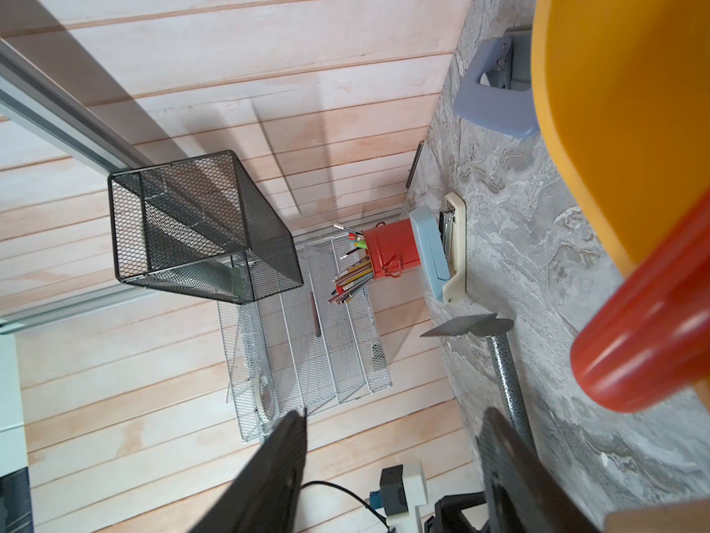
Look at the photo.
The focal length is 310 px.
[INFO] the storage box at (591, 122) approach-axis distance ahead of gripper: 0.06 metres
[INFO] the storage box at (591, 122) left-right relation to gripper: Right
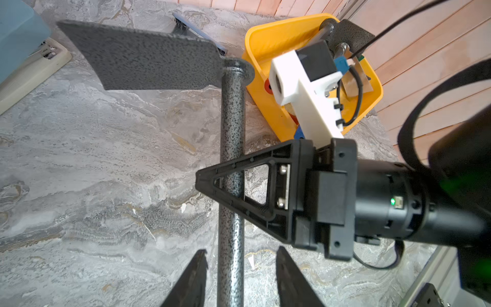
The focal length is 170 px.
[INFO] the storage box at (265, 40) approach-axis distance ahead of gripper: 0.35 metres
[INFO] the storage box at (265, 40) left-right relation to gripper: Right
